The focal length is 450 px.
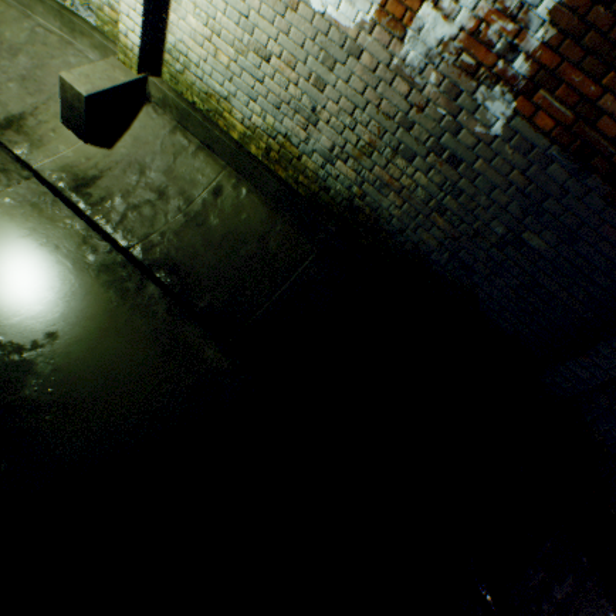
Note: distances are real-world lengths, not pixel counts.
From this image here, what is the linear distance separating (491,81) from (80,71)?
361cm

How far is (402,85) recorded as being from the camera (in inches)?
141

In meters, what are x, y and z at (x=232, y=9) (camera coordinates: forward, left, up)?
(3.95, 0.66, 2.48)

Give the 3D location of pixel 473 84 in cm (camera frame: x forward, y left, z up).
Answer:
(334, -110, 150)

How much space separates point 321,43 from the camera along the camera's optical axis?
3.72 m

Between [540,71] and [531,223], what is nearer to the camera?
[540,71]

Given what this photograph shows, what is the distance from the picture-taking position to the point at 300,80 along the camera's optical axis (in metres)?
3.98

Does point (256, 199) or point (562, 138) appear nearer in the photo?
point (562, 138)

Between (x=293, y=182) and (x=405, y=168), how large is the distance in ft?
3.82

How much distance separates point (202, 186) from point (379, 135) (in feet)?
6.02

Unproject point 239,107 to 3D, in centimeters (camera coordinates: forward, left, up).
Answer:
(444, 68, 190)

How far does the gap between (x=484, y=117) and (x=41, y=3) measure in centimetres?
459

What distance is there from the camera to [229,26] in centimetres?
405

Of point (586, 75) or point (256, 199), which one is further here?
point (256, 199)

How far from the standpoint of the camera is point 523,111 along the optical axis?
327cm

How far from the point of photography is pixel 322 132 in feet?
13.6

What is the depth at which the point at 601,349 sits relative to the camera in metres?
3.65

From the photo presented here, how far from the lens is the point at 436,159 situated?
375 centimetres

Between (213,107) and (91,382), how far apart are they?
115 inches

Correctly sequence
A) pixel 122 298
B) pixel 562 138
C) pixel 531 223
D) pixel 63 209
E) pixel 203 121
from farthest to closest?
pixel 203 121 > pixel 63 209 > pixel 122 298 > pixel 531 223 > pixel 562 138

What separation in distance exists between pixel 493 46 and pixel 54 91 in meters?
4.16

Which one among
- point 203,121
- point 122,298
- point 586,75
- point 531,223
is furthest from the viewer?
point 203,121

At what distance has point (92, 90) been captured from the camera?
4241 mm
